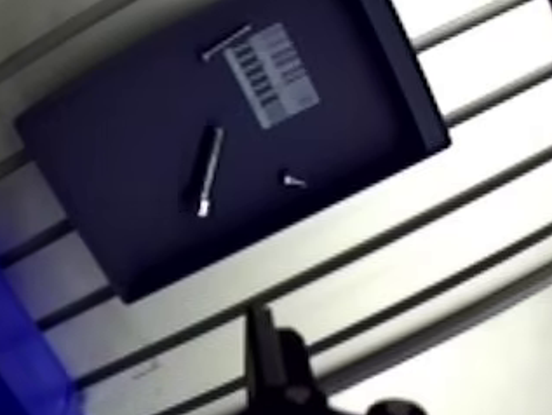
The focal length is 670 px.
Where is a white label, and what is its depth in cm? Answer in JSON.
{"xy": [265, 63], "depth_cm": 35.7}
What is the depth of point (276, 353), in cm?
14.2
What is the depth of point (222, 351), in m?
0.433
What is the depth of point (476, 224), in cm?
39.9
